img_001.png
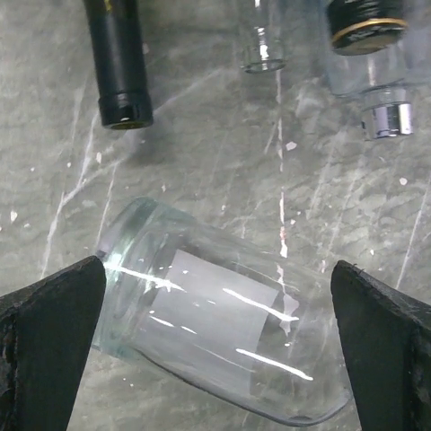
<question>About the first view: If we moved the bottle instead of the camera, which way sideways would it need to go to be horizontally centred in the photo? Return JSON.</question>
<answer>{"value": "left"}</answer>
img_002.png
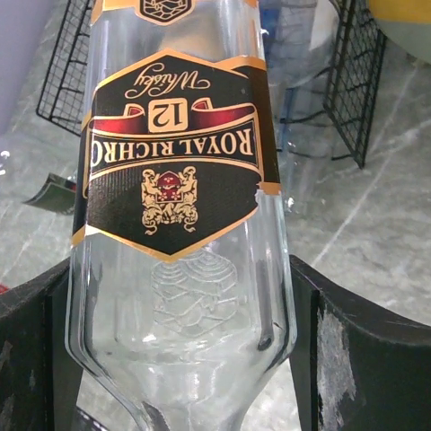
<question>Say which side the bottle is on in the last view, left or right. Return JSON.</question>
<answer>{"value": "left"}</answer>
